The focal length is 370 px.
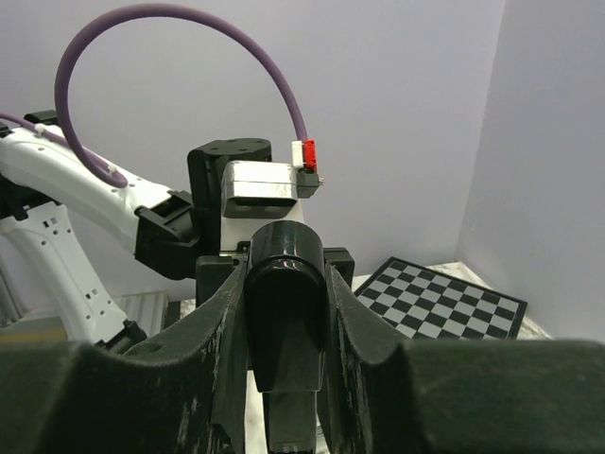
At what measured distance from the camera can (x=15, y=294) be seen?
2.444 feet

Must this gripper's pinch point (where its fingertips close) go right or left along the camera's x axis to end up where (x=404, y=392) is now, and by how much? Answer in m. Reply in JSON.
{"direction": "right", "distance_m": 0.017}

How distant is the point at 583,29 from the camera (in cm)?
61.1

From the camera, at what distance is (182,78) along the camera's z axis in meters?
0.659

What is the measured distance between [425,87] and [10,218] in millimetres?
751

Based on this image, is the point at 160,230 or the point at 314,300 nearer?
the point at 314,300

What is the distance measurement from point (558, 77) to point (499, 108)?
0.469 ft

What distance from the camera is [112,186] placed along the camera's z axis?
0.359 meters

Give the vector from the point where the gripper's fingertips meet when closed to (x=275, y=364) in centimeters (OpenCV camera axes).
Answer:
(-0.4, 2.8, -1.9)

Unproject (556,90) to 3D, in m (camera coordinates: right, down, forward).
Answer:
(0.458, -0.253, 0.669)

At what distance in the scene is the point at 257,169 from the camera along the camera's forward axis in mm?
219

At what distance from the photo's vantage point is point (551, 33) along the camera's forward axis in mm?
665

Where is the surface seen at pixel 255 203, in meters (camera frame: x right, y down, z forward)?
(-0.030, -0.015, 0.223)

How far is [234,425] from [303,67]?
704 millimetres

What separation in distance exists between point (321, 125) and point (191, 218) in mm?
497

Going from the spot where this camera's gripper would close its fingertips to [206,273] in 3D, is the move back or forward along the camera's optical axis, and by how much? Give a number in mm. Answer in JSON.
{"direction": "forward", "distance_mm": 71}

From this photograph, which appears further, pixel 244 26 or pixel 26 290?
pixel 26 290

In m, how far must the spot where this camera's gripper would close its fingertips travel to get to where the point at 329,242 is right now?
0.742

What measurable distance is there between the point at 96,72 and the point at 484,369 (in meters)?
0.749

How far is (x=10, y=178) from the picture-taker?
0.388 meters

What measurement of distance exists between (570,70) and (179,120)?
2.306 ft

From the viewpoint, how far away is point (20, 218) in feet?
1.380

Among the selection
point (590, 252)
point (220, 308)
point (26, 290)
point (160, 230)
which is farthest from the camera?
point (26, 290)

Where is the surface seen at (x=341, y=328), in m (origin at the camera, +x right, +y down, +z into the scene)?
(0.009, 0.024, 0.088)

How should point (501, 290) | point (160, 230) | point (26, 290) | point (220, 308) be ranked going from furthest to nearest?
1. point (501, 290)
2. point (26, 290)
3. point (160, 230)
4. point (220, 308)

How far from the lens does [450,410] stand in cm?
3.1

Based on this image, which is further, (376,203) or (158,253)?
(376,203)
